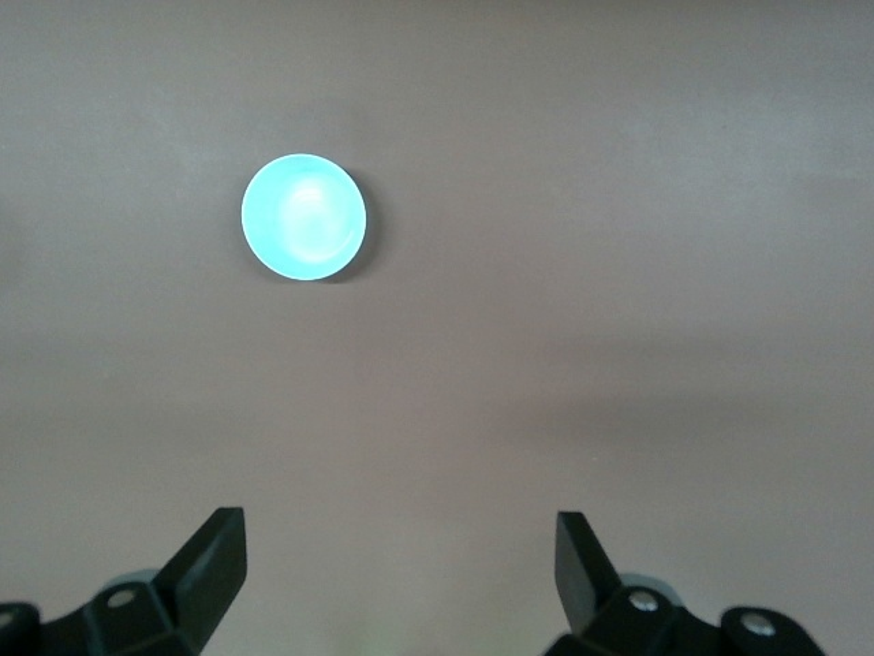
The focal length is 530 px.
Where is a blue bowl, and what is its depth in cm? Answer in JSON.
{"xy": [303, 217], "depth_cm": 54.7}
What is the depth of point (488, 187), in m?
0.55
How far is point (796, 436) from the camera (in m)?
0.60
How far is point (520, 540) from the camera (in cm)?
61.9
